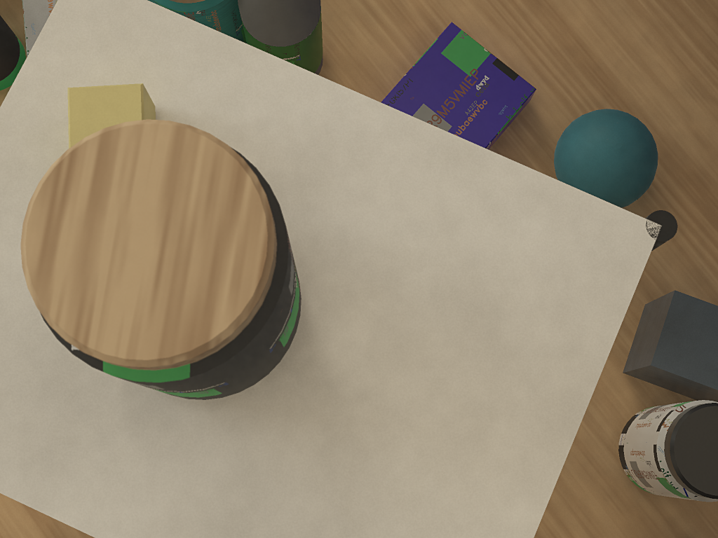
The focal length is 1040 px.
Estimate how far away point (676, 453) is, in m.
0.621
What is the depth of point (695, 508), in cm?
72.9
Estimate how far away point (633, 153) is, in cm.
70.0
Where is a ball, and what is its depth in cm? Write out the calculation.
Pixel: (607, 156)
Edge pixels: (562, 133), (655, 174)
Size in pixels = √((655 - 562)² + (174 - 133)²) = 102 px
True size ≈ 6.8 cm
Distance from the camera = focal length × true size / size in pixels = 1040 × 6.8 / 102 = 69.3 cm
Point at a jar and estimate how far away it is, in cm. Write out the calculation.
Pixel: (163, 260)
Edge pixels: (125, 379), (207, 132)
Size in pixels = √((207 - 125)² + (379 - 132)²) = 260 px
True size ≈ 8.1 cm
Distance from the camera = focal length × true size / size in pixels = 1040 × 8.1 / 260 = 32.4 cm
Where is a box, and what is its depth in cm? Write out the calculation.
Pixel: (462, 90)
Edge pixels: (416, 62), (503, 131)
Size in pixels = √((503 - 416)² + (131 - 62)²) = 111 px
True size ≈ 8.0 cm
Distance from the camera = focal length × true size / size in pixels = 1040 × 8.0 / 111 = 75.0 cm
